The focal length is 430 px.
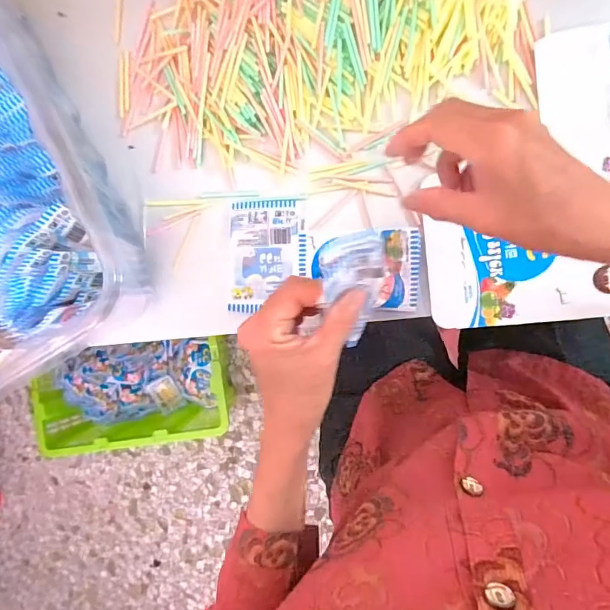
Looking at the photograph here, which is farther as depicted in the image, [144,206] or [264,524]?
[144,206]

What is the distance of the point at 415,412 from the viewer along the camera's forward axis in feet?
1.46

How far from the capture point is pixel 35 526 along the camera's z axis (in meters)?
1.15

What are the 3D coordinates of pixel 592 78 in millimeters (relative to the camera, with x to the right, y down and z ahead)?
(239, -188, 357)

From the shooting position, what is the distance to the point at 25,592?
116.8 centimetres

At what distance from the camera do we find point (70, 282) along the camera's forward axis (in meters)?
0.33

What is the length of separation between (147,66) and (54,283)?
0.25 m

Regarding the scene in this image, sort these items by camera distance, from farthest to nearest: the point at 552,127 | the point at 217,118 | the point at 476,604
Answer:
the point at 217,118 → the point at 552,127 → the point at 476,604

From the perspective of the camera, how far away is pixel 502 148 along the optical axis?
0.769 ft

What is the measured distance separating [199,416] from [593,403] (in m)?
0.86

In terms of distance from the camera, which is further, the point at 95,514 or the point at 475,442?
the point at 95,514

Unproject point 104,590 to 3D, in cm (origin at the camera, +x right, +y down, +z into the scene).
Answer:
(-53.1, 75.6, 113.9)

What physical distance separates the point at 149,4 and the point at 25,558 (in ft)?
4.48

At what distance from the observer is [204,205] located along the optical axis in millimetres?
427

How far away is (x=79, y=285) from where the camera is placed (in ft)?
1.11

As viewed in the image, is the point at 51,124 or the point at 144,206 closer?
the point at 51,124

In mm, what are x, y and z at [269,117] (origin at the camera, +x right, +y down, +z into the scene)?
(-33, -177, 406)

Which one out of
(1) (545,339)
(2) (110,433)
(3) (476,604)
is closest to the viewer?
(3) (476,604)

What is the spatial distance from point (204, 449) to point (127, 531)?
30.9 centimetres

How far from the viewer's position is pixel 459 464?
0.31 metres

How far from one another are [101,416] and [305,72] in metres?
0.95

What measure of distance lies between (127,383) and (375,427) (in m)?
0.76

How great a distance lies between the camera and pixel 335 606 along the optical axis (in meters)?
0.23
